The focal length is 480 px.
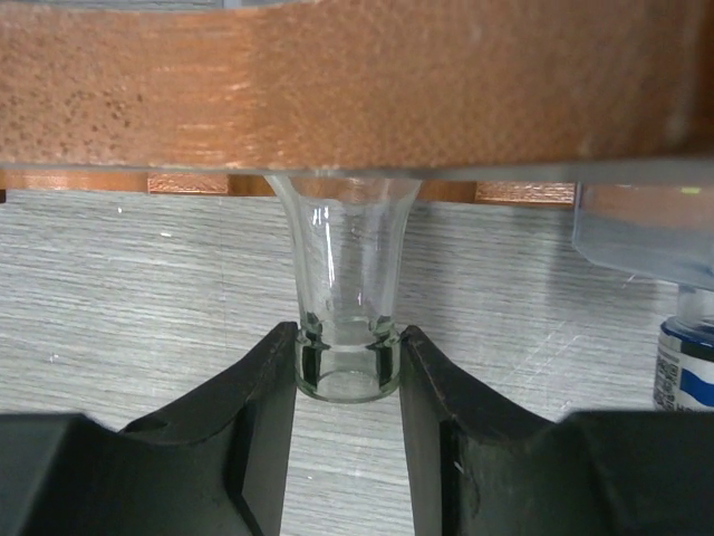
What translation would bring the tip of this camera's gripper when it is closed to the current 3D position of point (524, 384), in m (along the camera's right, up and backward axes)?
(0.064, -0.023, -0.026)

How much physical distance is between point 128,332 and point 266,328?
0.059 m

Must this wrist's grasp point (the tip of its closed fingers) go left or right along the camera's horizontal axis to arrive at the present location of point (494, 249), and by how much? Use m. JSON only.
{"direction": "right", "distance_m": 0.052}

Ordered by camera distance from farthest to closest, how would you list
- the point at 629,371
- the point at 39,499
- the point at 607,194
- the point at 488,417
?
the point at 629,371 > the point at 607,194 > the point at 488,417 > the point at 39,499

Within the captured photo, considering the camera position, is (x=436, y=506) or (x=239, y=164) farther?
(x=436, y=506)

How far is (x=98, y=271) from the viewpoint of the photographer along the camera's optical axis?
0.196 meters

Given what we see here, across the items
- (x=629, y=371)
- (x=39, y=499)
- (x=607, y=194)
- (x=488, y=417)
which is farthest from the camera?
(x=629, y=371)

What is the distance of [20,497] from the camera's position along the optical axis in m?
0.031

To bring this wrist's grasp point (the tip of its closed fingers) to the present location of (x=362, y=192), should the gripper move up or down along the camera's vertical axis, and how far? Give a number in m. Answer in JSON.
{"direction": "up", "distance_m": 0.040}

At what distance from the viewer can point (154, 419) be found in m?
0.076

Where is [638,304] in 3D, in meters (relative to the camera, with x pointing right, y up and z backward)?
(0.097, -0.013, -0.165)

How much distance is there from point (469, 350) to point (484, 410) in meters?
0.099

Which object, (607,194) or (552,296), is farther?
(552,296)

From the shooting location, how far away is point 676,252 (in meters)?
0.102

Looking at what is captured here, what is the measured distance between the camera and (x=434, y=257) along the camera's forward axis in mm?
174

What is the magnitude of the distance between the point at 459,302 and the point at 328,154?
13.7 cm

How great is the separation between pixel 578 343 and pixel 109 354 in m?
0.184

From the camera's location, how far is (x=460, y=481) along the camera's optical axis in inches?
2.41

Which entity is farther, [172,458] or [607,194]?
[607,194]

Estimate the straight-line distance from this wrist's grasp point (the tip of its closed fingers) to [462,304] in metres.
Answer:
0.049

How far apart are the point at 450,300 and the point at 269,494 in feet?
0.327

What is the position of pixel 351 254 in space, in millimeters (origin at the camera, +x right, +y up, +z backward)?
(-1, 4, -129)

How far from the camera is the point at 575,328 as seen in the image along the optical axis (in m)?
0.169

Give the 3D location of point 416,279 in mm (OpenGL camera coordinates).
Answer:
(22, -4, -176)

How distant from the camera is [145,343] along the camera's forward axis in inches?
7.74

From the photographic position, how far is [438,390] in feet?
0.295

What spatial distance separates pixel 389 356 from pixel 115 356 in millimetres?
129
